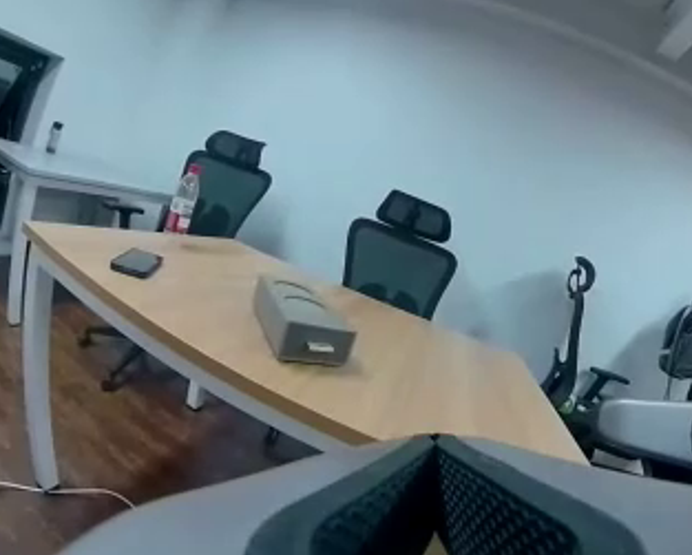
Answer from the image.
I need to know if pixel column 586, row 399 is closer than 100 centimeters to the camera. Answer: No.
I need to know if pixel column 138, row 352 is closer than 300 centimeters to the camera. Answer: Yes.
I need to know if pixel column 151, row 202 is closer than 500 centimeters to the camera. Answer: Yes.
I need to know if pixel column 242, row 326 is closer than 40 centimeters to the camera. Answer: No.
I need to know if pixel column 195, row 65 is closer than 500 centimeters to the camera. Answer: Yes.
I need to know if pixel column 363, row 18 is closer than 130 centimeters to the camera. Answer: No.
